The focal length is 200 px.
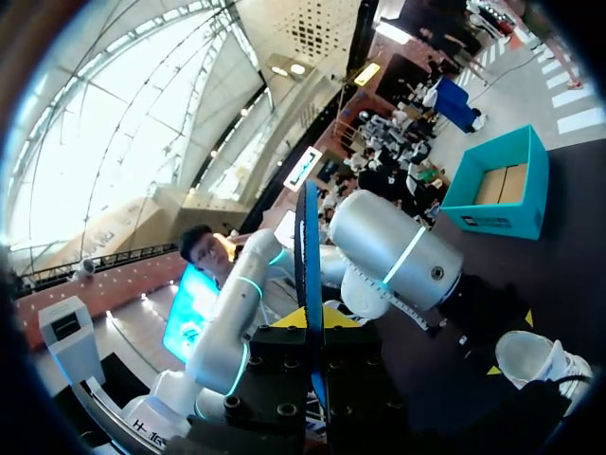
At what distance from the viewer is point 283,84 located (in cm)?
503.8

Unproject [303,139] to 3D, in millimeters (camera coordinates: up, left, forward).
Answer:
(3425, 472, 6760)

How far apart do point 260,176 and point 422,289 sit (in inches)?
284.41

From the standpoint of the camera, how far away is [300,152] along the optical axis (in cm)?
690.8

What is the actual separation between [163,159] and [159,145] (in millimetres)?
414

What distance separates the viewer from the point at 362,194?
26.8 centimetres

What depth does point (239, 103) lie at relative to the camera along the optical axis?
4467 millimetres

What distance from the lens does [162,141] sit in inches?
119.55

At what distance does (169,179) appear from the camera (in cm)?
387.6

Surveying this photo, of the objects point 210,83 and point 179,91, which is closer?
point 179,91

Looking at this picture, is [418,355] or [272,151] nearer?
[418,355]

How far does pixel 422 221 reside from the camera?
1774 mm

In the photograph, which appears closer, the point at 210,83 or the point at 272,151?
the point at 210,83

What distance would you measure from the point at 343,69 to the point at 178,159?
233.24 inches

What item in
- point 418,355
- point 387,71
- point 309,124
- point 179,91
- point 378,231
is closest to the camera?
point 378,231

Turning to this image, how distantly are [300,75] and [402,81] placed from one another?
3.260 meters

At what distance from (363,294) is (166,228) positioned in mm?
5763

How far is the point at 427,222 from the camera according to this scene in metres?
1.733

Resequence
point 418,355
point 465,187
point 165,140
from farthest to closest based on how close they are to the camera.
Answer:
point 165,140 > point 465,187 > point 418,355

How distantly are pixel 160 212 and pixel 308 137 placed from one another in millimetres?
5500

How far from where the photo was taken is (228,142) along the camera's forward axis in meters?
4.993

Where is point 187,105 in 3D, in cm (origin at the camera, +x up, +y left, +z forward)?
(281.4, 283.5, 304.7)

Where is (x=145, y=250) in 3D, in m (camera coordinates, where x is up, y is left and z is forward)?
(-0.424, 4.144, 3.502)
